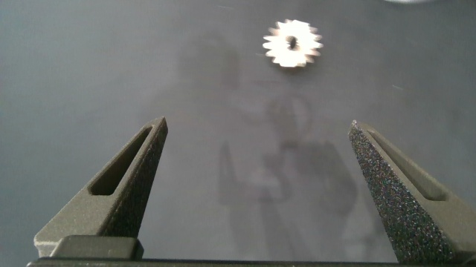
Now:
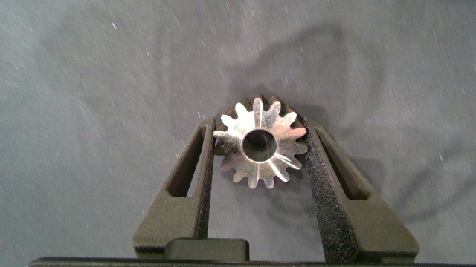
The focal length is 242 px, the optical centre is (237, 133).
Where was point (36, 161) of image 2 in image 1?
[160, 75]
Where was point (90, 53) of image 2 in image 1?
[211, 18]
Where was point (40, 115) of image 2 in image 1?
[173, 48]
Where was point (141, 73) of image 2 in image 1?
[236, 30]
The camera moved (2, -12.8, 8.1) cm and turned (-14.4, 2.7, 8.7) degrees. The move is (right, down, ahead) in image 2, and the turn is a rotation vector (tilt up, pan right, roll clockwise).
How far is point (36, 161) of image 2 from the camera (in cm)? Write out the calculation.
Same point in image 1: (160, 75)
Lens distortion: small
Without the rotation = (160, 75) rotated by (14.4, -2.7, -8.7) degrees = (126, 19)
Shift in y = 19 - 161 = -142 px
Pixels from centre = 19 - 133 = -114 px
Depth = (focal length * move down - pixels from centre * move ahead) / shift = (242 * (-12.8) - (-114) * 8.1) / (-142) = (-3097.6 - (-923.4)) / (-142) = -2174.2 / (-142) = 15.3 cm
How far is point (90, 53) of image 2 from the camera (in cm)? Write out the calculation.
Same point in image 1: (211, 18)
Lens distortion: small
Without the rotation = (211, 18) rotated by (14.4, -2.7, -8.7) degrees = (168, -62)
Shift in y = -62 - 53 = -115 px
Pixels from centre = -62 - 133 = -195 px
Depth = (focal length * move down - pixels from centre * move ahead) / shift = (242 * (-12.8) - (-195) * 8.1) / (-115) = (-3097.6 - (-1579.5)) / (-115) = -1518.1 / (-115) = 13.2 cm
